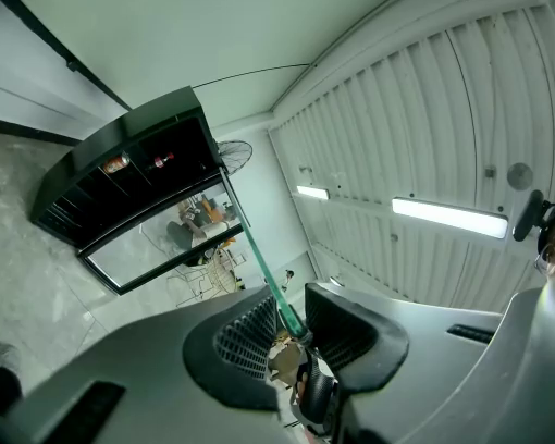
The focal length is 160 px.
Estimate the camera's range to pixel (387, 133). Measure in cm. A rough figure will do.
I'd estimate 143 centimeters.
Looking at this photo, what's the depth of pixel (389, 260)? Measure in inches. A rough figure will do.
Looks like 95 inches.
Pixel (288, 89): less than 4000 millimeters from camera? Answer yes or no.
yes
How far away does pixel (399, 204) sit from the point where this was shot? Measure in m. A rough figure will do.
Roughly 1.46 meters from the viewpoint.
